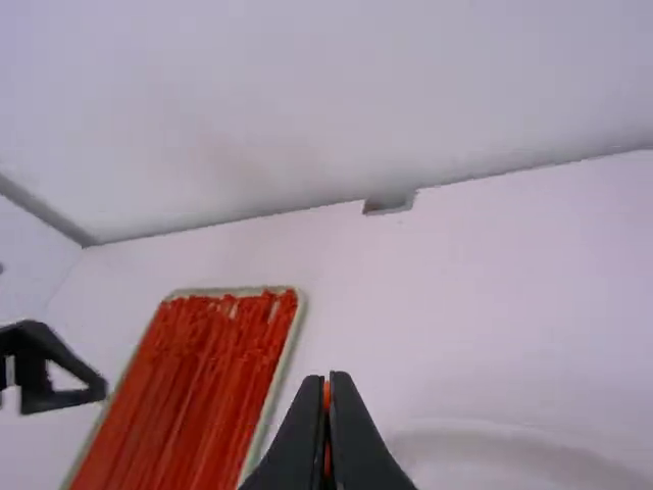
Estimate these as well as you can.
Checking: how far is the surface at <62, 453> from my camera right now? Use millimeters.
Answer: approx. 500 millimeters
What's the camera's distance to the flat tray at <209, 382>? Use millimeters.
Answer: approx. 438 millimeters
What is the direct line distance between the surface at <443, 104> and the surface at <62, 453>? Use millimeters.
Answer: approx. 613 millimeters
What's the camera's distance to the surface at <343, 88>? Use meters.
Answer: approx. 0.416 meters
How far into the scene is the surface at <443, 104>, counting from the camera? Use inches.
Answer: approx. 15.7 inches
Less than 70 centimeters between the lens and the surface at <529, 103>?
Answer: yes
